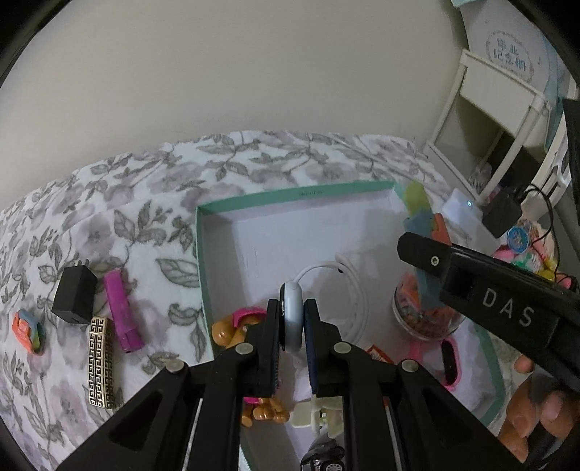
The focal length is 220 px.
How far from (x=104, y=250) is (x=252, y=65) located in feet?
1.05

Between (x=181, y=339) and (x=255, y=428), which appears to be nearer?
(x=255, y=428)

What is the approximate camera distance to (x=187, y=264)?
0.608ft

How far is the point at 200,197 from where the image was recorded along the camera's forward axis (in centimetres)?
22.5

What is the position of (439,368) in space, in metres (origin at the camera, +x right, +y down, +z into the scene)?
(0.135, 0.107, 0.145)

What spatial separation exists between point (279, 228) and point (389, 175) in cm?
20.1

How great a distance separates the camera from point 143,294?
16.3 centimetres

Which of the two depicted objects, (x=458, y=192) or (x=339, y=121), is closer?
(x=458, y=192)

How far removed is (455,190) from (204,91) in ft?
1.36

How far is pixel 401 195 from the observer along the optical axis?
23.7cm

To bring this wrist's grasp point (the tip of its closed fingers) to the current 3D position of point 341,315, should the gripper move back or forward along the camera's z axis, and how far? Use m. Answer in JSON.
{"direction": "forward", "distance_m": 0.041}

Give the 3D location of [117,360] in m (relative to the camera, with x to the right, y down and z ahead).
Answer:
(-0.142, 0.092, 0.126)

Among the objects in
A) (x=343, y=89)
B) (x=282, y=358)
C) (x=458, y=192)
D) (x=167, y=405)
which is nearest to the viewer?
(x=167, y=405)

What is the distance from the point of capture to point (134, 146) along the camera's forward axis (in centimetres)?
28.4

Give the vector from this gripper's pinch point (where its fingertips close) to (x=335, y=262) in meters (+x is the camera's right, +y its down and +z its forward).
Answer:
(0.041, -0.023, 0.062)

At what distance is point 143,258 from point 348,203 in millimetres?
225

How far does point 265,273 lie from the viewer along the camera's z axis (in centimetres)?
18.6

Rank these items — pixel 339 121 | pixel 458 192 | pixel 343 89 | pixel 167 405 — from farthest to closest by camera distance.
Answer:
pixel 339 121
pixel 343 89
pixel 458 192
pixel 167 405

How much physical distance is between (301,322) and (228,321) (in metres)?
0.05

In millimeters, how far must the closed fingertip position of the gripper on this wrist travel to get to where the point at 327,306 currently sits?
56

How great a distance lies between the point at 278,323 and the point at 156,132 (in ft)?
1.19

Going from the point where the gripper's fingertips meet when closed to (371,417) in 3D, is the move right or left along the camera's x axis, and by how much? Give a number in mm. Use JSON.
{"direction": "right", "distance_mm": 22}

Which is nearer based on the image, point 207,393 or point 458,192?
point 207,393

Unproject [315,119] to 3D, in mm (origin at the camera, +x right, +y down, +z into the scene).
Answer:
(46, -227, 342)

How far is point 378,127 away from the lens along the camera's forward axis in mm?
376

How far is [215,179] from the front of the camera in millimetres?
249

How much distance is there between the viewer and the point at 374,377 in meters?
0.06
